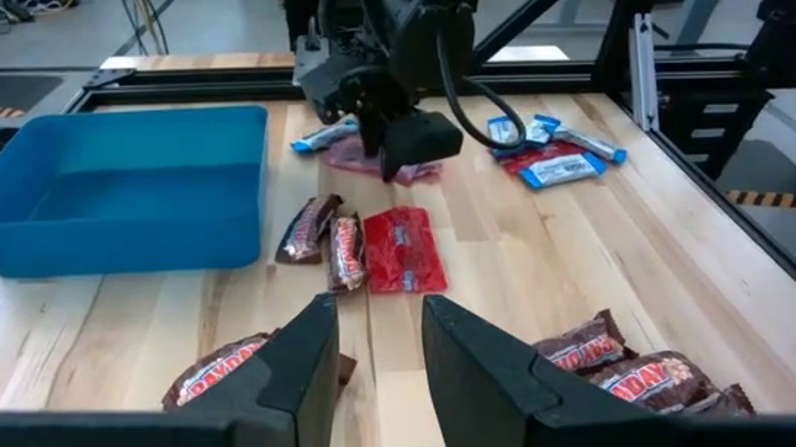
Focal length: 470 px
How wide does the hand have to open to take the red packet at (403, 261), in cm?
6.5 cm
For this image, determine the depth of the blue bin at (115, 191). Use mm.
507 mm
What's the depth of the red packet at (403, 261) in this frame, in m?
0.410 m
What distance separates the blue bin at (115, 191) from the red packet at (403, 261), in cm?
31.9 cm
